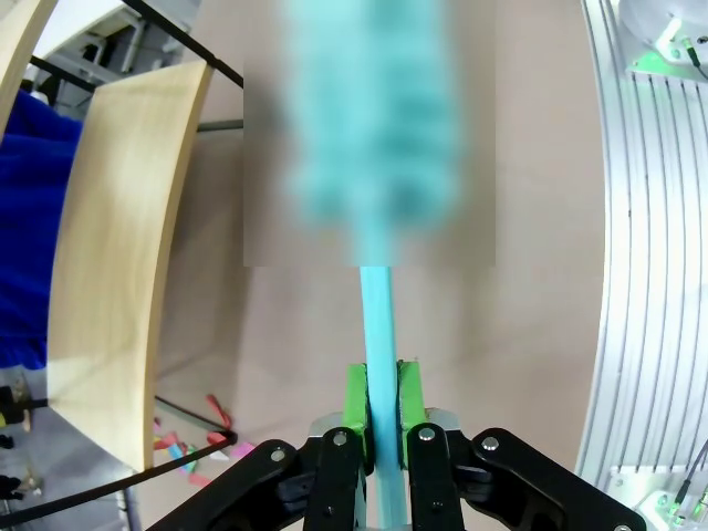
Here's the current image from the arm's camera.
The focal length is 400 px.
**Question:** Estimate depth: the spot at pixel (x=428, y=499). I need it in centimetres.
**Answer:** roughly 8 centimetres

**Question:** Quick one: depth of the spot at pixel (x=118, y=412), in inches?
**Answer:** roughly 13 inches

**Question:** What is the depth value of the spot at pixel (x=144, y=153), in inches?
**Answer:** roughly 13 inches

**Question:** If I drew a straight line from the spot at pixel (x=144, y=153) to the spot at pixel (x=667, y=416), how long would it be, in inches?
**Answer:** roughly 28 inches

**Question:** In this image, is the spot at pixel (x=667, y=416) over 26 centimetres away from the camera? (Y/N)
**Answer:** Y

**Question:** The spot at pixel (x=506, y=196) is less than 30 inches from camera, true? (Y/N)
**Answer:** Y

